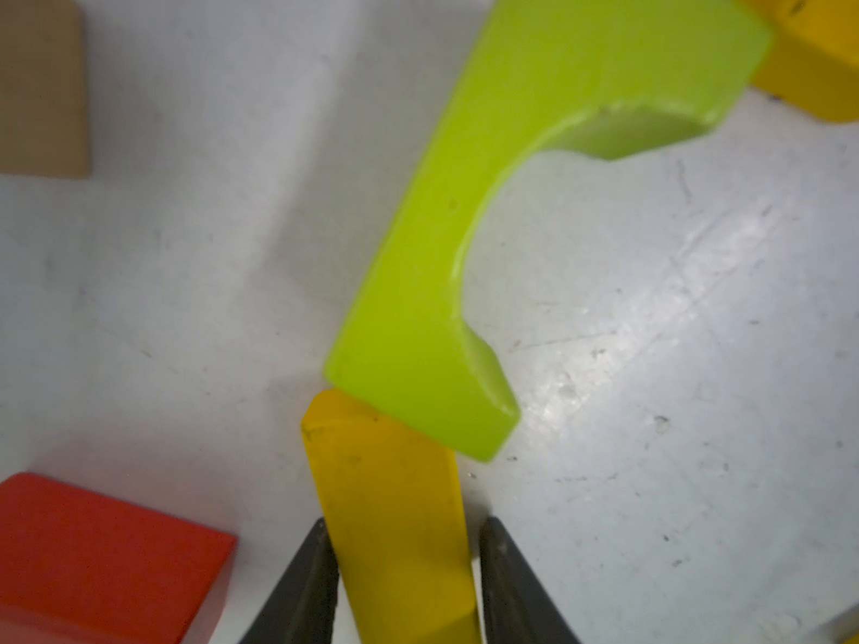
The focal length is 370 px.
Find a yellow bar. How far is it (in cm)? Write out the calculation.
Position in the image: (384, 473)
Opposite edges: (331, 539), (462, 505)
Span in the image = √((462 - 331)² + (539 - 505)²) = 135 px
Physical span ≈ 3.0 cm
Depth = focal length · physical span / span in the image = 370 · 3.0 / 135 = 8.2 cm
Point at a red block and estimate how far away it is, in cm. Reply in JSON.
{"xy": [58, 568], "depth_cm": 7.7}
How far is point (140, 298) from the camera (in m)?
0.08
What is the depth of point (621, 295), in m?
0.08
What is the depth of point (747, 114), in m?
0.07
